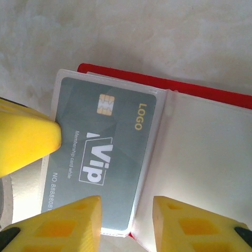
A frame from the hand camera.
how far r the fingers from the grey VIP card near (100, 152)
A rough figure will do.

4 cm

